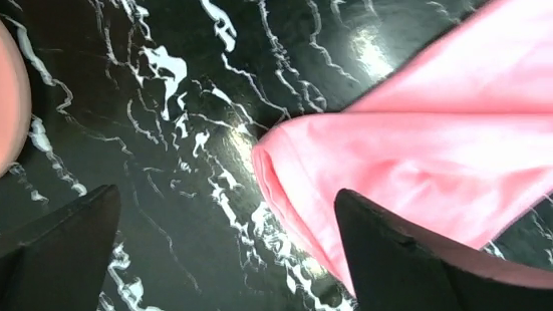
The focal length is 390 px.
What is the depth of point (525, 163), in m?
0.263
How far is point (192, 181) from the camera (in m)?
0.322
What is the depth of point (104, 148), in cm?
32.3
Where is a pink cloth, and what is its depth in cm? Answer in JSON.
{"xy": [447, 144], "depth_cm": 26.1}
